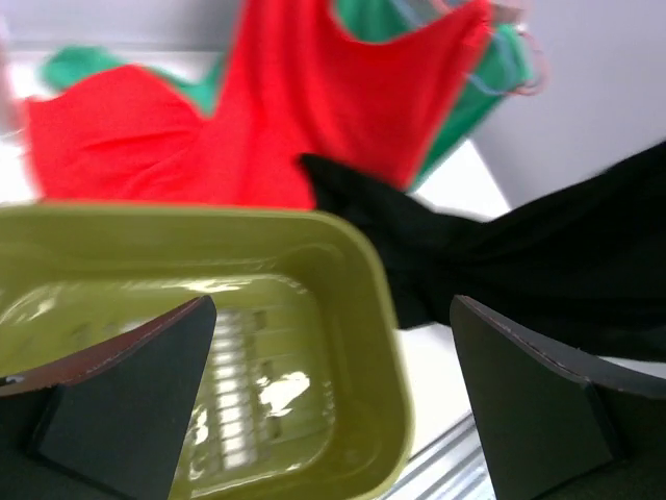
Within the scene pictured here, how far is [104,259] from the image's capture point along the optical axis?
0.41 m

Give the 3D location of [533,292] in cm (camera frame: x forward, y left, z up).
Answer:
(45.3, -22.0, -4.0)

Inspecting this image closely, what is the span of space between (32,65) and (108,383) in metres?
0.64

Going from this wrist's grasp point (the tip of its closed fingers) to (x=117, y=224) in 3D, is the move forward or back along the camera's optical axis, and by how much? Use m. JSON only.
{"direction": "forward", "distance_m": 0.207}

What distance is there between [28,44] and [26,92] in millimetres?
90

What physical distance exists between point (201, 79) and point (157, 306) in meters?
0.36

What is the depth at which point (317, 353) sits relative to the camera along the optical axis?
527mm

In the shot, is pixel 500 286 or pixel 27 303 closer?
pixel 27 303

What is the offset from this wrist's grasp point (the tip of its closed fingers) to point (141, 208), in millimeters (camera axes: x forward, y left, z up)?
(201, 166, 58)

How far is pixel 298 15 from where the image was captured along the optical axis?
50.6 centimetres

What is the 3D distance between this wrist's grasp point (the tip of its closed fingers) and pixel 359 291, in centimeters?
30.9

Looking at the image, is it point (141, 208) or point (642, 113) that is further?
point (642, 113)

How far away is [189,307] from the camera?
5.05 inches

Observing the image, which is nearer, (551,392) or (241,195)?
(551,392)

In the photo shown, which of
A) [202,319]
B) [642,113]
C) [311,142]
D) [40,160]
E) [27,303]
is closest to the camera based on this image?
[202,319]

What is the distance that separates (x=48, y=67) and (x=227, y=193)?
290 mm

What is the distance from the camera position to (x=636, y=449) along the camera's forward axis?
5.8 cm

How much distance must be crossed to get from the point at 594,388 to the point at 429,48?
43.7 centimetres

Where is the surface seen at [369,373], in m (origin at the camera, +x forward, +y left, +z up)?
(0.443, -0.037, -0.127)

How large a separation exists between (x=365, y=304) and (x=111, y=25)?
0.55m

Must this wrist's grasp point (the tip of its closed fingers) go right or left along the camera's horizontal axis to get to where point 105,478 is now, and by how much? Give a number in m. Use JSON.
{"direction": "left", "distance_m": 0.045}

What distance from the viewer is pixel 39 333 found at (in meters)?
0.41

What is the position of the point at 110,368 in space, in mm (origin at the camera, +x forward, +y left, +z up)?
(83, 46, -23)

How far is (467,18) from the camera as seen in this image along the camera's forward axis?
39.1 centimetres

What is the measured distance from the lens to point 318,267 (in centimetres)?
49.7

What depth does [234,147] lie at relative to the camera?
55.6cm

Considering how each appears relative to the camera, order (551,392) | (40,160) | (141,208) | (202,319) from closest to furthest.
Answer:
(551,392), (202,319), (141,208), (40,160)
